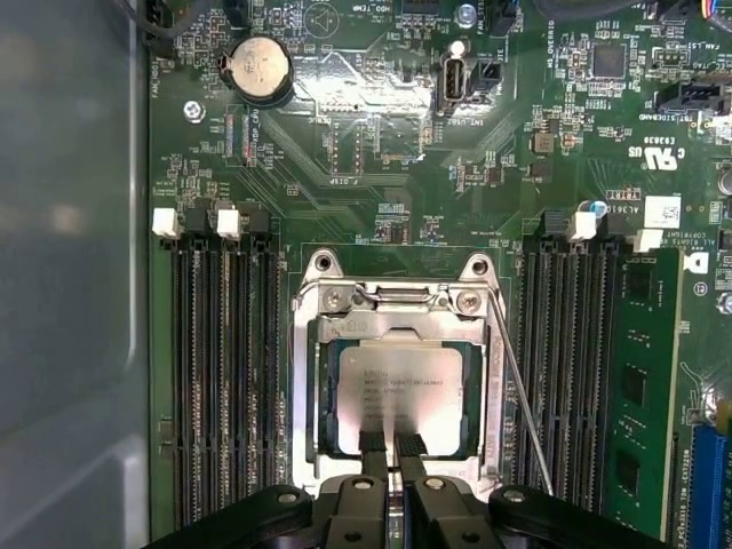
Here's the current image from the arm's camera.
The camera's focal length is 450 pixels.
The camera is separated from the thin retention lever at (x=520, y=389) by 166 millimeters.
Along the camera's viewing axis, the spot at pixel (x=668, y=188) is 164 millimeters out.
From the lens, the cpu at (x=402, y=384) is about 159 millimeters away.
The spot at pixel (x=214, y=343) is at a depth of 163 millimeters.
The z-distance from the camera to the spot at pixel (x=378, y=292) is 159 millimeters.
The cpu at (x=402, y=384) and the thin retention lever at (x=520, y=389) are 45 millimeters apart.
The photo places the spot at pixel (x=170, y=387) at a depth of 165 millimeters.
